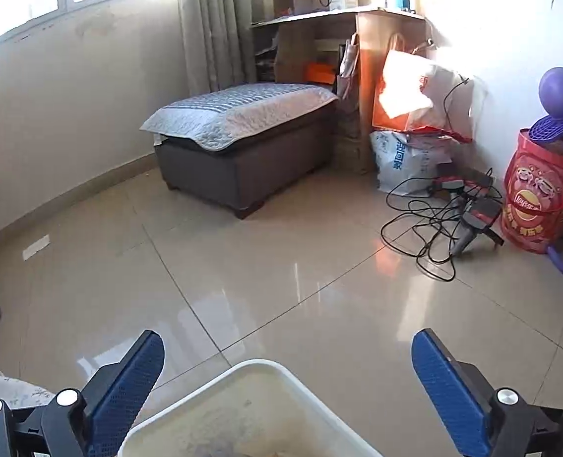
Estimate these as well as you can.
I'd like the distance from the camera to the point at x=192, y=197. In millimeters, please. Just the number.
1252

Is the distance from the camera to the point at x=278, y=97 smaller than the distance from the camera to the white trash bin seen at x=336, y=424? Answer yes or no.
no

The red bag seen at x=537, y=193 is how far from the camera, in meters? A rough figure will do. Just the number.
0.66

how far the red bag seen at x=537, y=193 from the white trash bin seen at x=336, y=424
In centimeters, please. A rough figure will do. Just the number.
86

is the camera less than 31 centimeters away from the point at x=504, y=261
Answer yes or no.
no

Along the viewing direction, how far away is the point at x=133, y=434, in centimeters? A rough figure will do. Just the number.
24

